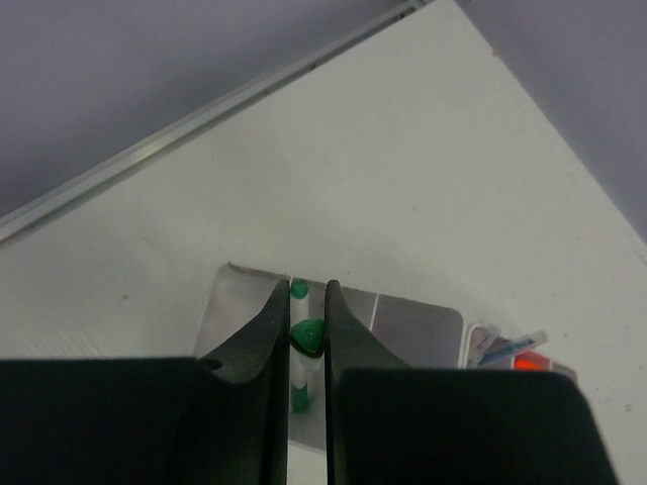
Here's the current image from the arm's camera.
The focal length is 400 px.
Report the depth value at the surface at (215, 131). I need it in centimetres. 35.2 cm
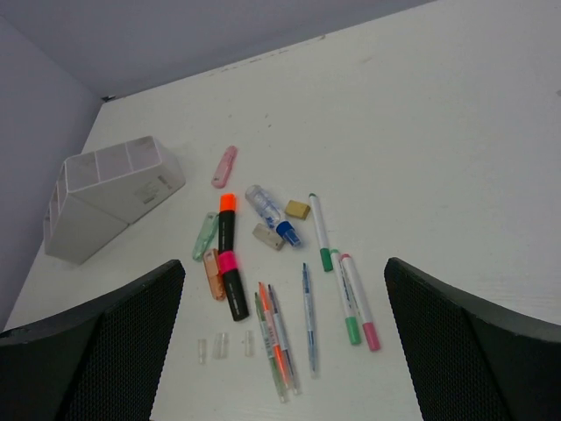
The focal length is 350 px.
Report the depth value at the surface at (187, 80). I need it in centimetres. 82.2 cm
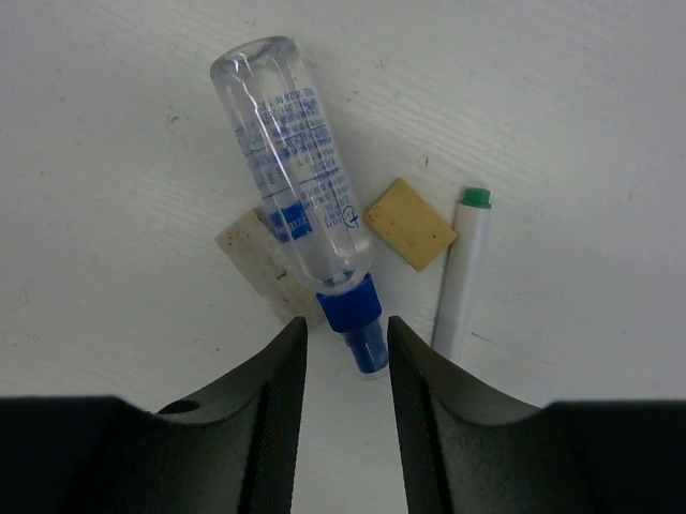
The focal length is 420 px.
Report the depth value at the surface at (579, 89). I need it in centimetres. 16.3 cm
